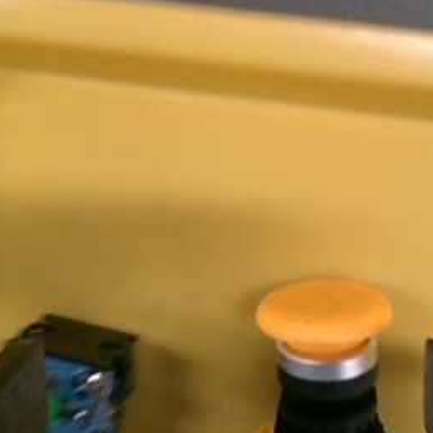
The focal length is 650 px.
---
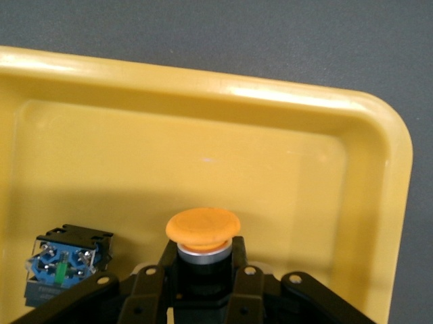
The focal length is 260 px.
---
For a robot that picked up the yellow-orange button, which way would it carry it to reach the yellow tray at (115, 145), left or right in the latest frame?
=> Left
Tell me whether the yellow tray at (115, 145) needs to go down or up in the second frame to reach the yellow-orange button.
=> Down
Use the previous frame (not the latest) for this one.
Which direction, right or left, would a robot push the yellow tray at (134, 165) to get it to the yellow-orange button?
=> Right
